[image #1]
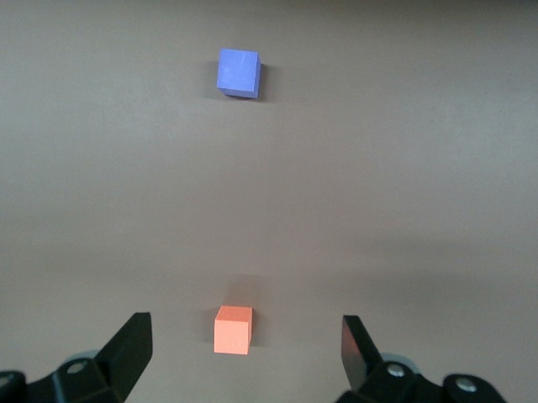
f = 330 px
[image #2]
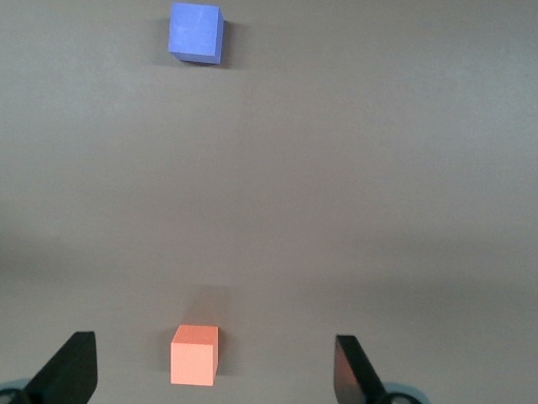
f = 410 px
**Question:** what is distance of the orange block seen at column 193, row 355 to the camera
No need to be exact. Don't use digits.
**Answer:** five hundred seventy-one millimetres

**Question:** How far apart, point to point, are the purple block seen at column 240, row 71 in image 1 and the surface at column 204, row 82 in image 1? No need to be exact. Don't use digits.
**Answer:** eighty-nine millimetres

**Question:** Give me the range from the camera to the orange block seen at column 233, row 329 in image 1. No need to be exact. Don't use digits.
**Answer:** five hundred seventy-three millimetres

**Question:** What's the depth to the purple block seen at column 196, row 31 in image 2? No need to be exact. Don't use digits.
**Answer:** four hundred ninety-nine millimetres

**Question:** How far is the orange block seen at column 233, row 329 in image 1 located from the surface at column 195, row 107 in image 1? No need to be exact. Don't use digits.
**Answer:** three hundred ninety-nine millimetres

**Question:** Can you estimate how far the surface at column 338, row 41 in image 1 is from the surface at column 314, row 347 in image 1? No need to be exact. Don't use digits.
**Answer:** five hundred sixty-four millimetres

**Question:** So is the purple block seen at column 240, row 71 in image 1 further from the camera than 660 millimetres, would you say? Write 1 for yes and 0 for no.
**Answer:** 0

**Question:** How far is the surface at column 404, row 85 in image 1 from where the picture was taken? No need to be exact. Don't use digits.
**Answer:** five hundred fifty-two millimetres

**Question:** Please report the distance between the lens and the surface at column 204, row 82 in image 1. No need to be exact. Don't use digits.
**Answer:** five hundred sixty-six millimetres

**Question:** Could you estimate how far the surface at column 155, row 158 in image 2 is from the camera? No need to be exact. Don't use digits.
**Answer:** five hundred seventy-nine millimetres

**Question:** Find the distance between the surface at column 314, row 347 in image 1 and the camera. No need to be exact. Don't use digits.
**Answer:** six hundred thirty-one millimetres

